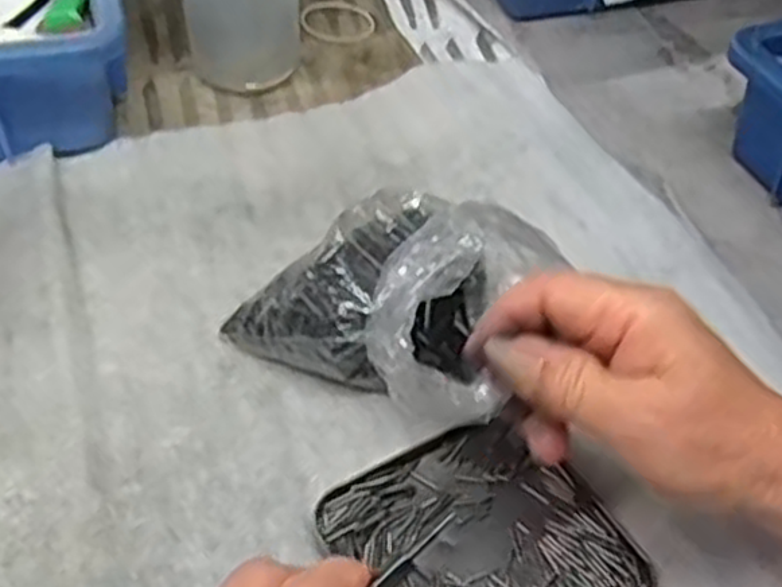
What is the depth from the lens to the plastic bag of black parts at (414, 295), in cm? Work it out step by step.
Opposite edges: (237, 308), (504, 405)
Physical size across the line of sight ≈ 12.3 cm
Apparent size = √((504 - 237)² + (405 - 308)²) = 284 px
Focal length ≈ 910 px
Distance from the camera = focal length · physical size / apparent size = 910 · 12.3 / 284 = 39.4 cm
